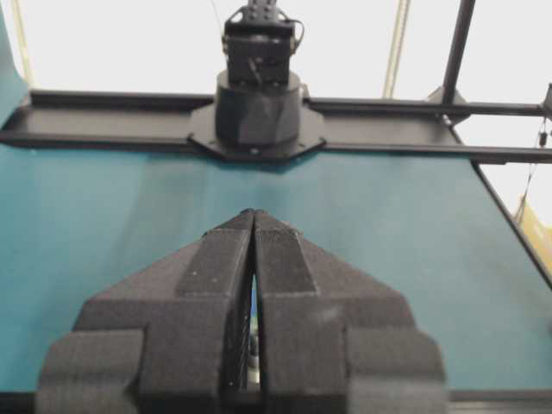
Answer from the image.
Find the real distance, not the image one, between point [527, 292] and point [541, 368].
3.7 inches
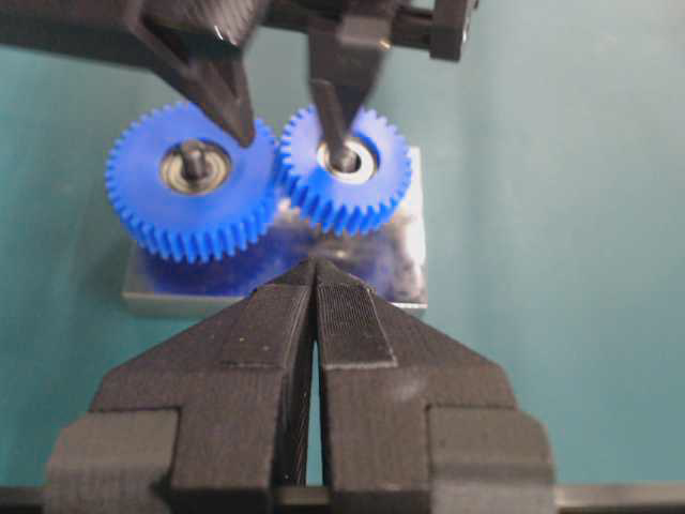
Find the real distance, not the image one, between point [56, 242] and point [395, 295].
6.6 inches
